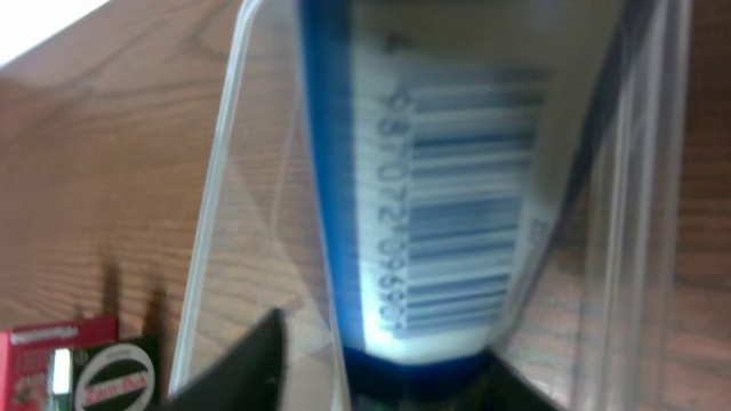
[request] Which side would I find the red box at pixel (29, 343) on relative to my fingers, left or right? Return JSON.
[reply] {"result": "left"}
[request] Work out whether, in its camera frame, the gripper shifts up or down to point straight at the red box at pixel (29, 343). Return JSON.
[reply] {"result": "down"}
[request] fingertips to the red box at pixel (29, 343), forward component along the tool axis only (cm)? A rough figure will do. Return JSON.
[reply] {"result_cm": 13}
